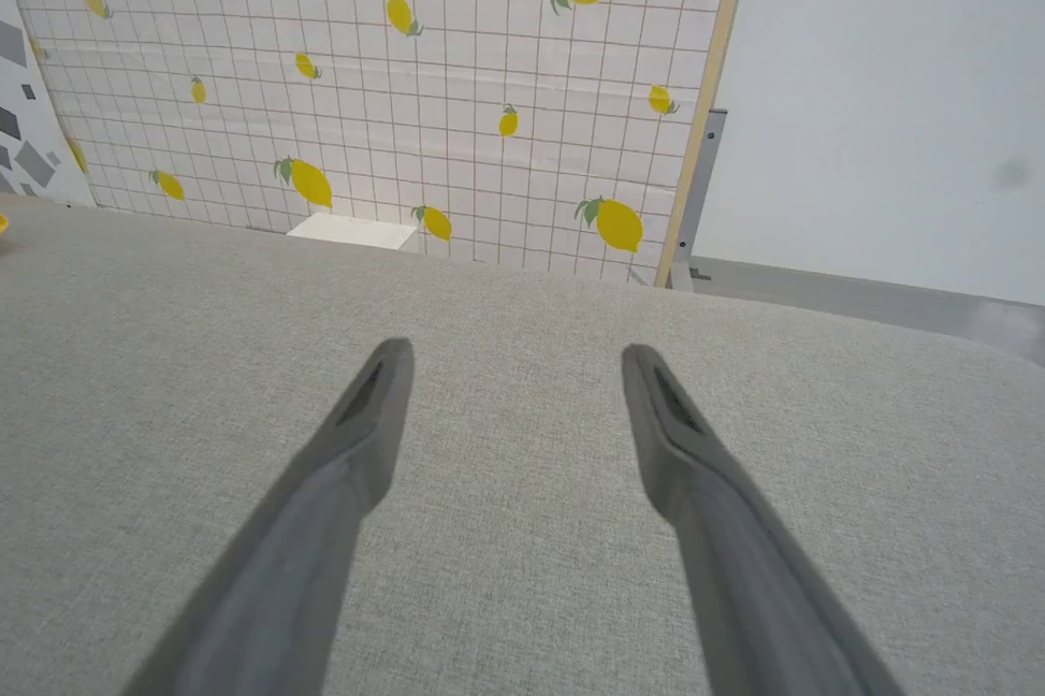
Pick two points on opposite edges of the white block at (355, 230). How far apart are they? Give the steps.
True span ≈ 22.7 cm
Endpoints: (301, 224), (418, 239)
Span in the image = √((418 - 301)² + (239 - 224)²) = 118 px
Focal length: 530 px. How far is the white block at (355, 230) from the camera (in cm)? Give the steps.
Distance = focal length · true span / span in the image = 530 · 22.7 / 118 = 102.0 cm
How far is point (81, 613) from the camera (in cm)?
20.0
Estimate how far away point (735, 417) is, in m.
0.303
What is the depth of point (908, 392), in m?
0.339
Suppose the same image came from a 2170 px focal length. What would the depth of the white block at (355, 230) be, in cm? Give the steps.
Distance = focal length · true span / span in the image = 2170 · 22.7 / 118 = 417.4 cm
